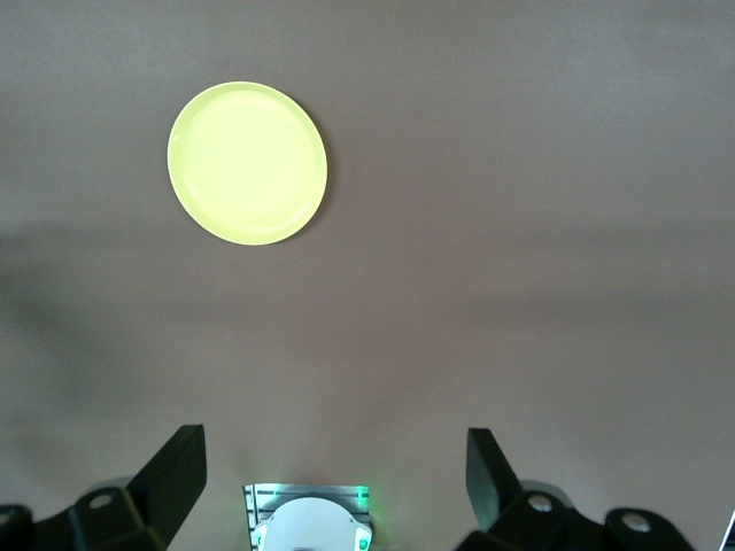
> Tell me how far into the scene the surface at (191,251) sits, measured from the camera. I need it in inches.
22.4 in
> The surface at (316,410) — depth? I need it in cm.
64.4 cm
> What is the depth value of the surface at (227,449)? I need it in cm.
67.2 cm
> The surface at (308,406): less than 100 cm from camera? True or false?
true
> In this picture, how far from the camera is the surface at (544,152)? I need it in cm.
51.8 cm
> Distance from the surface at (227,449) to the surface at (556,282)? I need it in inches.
20.9 in
